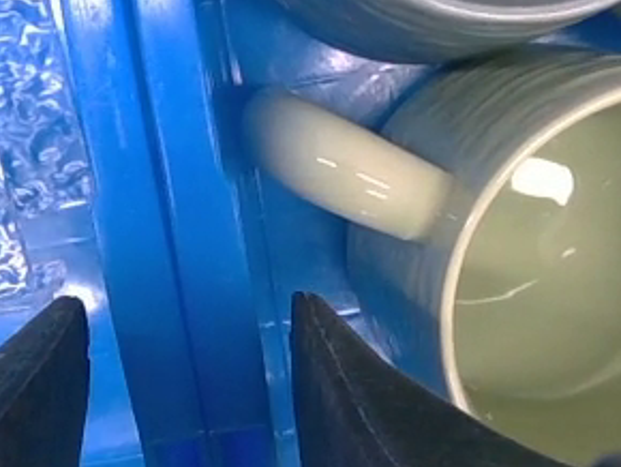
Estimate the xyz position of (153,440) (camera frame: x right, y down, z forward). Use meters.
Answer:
(-0.025, 0.033, 0.135)

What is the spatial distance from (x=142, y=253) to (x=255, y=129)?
5.0 centimetres

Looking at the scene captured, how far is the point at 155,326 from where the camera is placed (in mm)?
130

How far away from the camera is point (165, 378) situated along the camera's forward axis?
132 mm

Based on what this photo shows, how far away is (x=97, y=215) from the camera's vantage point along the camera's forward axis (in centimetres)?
12.4

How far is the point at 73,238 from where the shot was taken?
237mm

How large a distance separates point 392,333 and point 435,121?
1.93 inches

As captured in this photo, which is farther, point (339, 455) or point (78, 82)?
point (78, 82)

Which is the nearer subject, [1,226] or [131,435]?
[1,226]

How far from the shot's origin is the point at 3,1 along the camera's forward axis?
0.221 metres

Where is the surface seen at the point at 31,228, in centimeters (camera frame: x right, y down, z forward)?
(-8.1, -0.1, 23.5)

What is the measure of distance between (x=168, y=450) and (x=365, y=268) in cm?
8.4

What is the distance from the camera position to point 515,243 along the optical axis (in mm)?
243

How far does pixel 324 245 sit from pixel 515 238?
0.053m

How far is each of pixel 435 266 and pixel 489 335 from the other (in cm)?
9.1

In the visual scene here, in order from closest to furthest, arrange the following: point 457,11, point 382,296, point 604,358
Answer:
1. point 457,11
2. point 382,296
3. point 604,358

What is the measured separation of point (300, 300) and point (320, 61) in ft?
0.356

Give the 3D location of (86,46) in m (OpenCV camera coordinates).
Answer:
(-0.033, -0.028, 0.122)

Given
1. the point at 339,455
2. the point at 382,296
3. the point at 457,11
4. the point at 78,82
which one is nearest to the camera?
the point at 339,455

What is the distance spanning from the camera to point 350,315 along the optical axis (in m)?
0.236

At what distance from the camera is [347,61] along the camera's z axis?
23.0cm

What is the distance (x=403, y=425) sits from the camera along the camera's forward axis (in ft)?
0.291

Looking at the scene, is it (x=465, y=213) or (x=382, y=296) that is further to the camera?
(x=382, y=296)
